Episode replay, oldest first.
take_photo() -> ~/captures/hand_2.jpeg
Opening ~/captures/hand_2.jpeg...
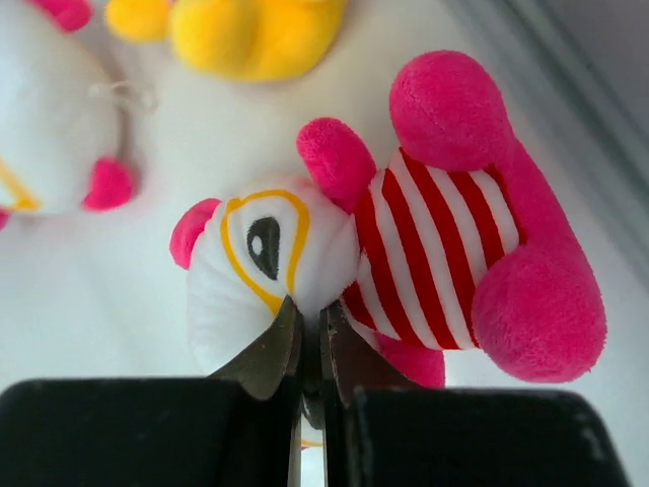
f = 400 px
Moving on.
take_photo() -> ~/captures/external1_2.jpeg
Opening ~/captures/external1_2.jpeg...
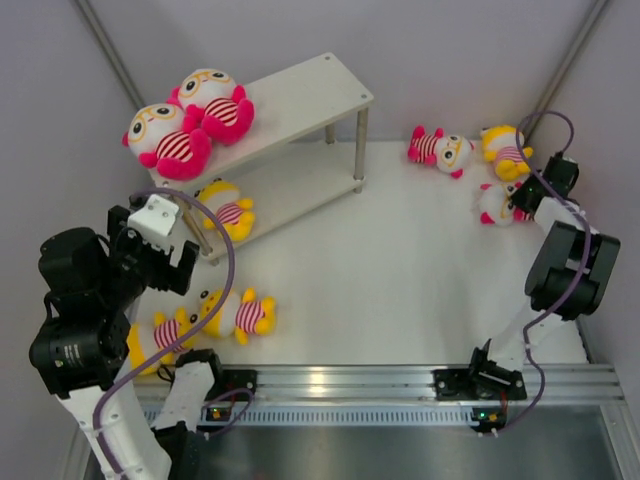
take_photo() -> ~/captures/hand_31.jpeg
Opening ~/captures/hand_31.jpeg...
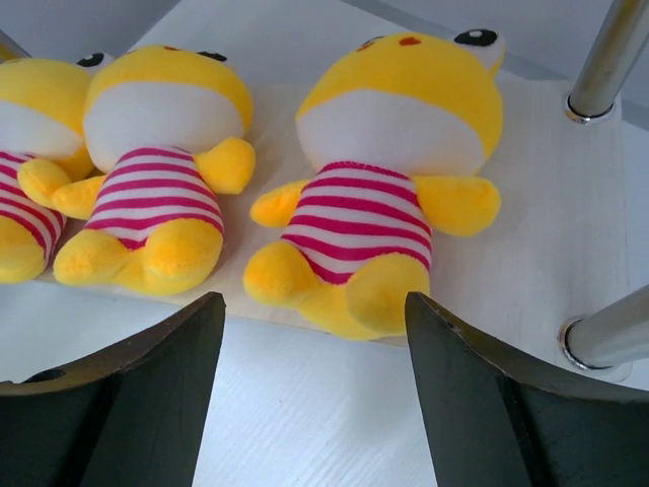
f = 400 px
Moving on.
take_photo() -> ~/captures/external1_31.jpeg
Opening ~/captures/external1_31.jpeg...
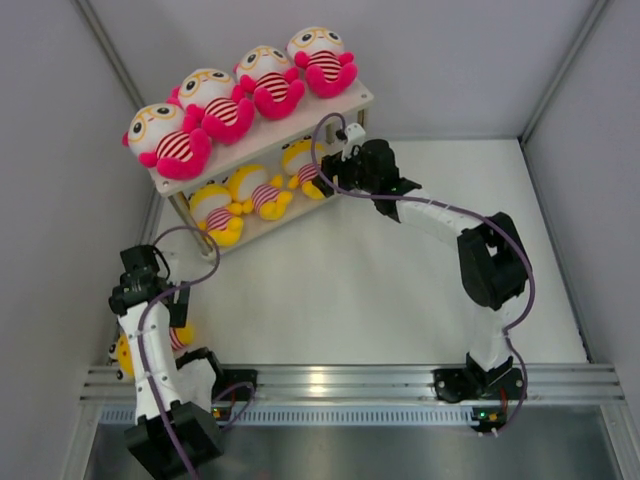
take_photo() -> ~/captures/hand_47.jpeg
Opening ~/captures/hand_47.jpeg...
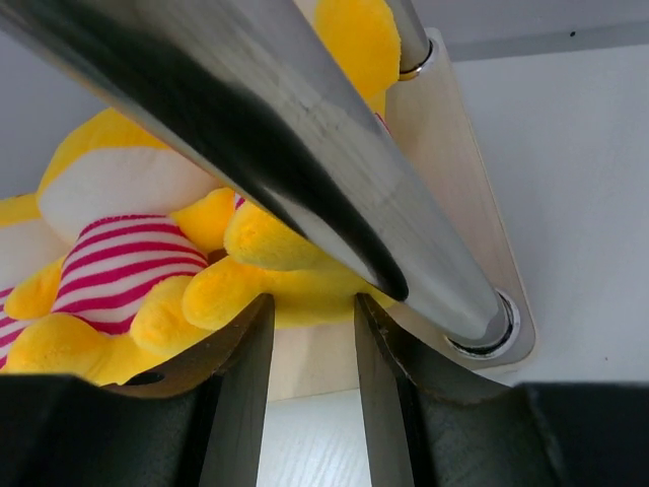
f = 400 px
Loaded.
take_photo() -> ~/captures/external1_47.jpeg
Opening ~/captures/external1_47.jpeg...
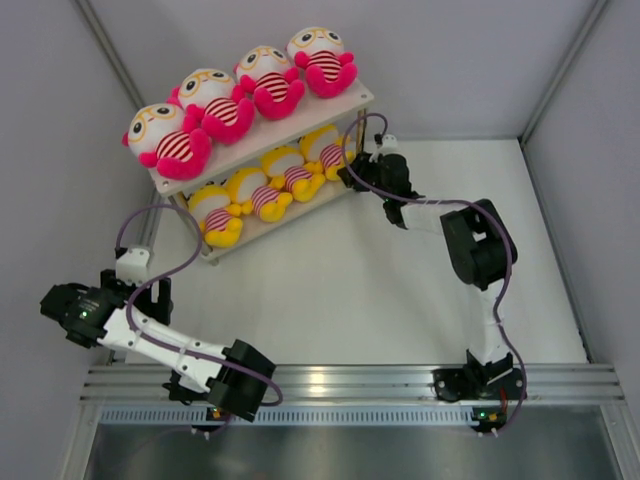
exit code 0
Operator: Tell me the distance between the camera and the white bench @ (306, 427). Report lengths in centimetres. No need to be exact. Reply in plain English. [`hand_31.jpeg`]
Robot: 29 centimeters from the camera.
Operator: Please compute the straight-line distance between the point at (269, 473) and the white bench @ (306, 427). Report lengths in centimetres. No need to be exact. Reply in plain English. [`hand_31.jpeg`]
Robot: It's about 4 centimeters.
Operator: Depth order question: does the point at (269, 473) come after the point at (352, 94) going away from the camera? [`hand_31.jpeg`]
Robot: Yep
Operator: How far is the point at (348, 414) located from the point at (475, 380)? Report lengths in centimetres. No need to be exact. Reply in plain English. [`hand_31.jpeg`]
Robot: 22 centimeters
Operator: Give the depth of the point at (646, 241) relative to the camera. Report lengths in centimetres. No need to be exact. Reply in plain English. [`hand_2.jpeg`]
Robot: Estimated at 18 centimeters.
